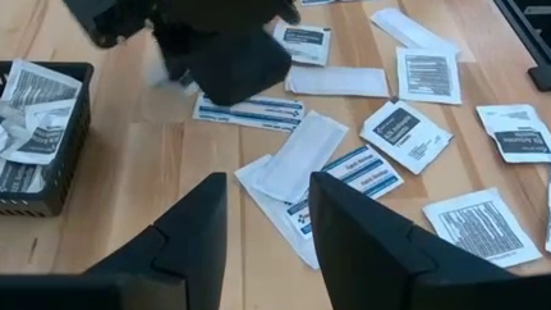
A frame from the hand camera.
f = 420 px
Q1. how wide would u say the thin white packet located at (399, 130) is
Roughly is fine.
A1. 0.06 m.

